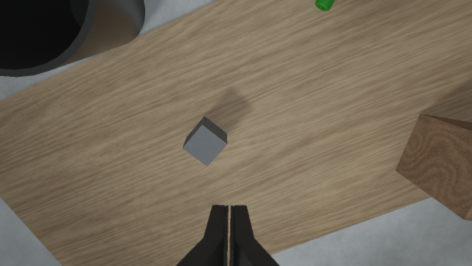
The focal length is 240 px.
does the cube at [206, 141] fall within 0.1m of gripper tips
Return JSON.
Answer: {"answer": true}
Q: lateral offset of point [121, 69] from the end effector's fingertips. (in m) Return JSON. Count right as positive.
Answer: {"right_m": -0.089}
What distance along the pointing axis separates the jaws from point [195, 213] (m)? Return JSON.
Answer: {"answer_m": 0.108}
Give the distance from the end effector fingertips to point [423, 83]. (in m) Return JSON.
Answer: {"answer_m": 0.215}
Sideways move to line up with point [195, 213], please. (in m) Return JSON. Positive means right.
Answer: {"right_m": -0.036}
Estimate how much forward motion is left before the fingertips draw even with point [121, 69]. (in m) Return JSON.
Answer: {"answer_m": 0.103}
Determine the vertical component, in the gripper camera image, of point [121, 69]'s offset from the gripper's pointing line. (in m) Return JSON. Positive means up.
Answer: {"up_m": 0.070}
